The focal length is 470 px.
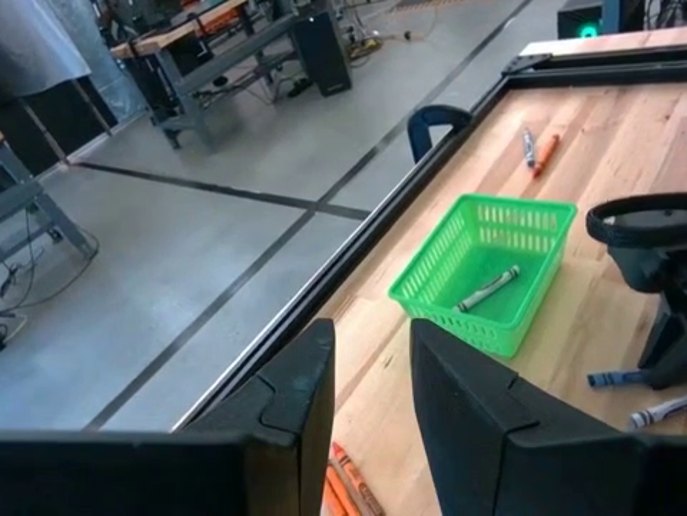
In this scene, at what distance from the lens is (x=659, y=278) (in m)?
0.245

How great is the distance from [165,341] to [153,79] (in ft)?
7.783

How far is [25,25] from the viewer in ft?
13.152

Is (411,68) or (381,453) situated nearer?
(381,453)

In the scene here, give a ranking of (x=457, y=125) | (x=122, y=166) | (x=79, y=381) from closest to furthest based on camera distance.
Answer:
(x=457, y=125)
(x=79, y=381)
(x=122, y=166)

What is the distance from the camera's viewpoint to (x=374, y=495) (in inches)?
13.04

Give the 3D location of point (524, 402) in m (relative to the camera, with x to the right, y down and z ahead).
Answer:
(0.026, 0.021, 0.066)

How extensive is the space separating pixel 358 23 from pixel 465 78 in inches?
82.43

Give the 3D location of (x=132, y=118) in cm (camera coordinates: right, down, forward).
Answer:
(-230.2, -152.1, 499.9)

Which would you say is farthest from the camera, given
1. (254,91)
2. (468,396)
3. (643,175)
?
(254,91)

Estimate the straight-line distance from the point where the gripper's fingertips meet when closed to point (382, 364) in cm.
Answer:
31.8

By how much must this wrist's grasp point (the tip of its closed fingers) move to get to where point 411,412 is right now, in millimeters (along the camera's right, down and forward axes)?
(46, 103, 262)

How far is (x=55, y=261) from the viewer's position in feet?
9.801

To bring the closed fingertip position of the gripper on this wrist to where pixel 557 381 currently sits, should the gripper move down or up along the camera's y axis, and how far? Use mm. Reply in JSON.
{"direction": "down", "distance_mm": 74}

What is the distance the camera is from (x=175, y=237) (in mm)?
2696

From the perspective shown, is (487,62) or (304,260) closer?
(304,260)

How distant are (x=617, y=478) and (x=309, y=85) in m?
4.281

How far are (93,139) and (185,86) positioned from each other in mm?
2328

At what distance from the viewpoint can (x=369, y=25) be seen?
4838 mm

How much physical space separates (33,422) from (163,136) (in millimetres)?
3090

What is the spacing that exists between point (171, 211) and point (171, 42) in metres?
1.172

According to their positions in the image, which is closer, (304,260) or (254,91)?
(304,260)

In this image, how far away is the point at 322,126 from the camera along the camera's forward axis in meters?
3.244

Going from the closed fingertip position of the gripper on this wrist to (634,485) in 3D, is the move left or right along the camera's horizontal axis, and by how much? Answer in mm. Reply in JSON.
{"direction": "right", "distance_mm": 16}

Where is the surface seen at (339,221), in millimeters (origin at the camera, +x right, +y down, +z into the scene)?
(-18, -177, 2259)

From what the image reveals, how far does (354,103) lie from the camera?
3380 mm

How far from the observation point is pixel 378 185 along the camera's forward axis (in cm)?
239.0
